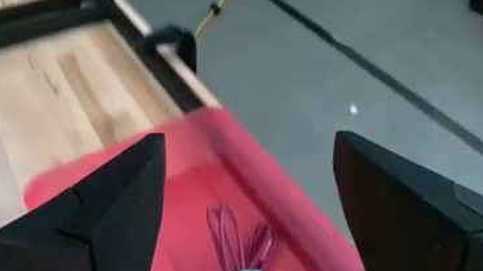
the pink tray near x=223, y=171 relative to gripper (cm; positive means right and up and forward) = -0.2, -18.3, 27.1
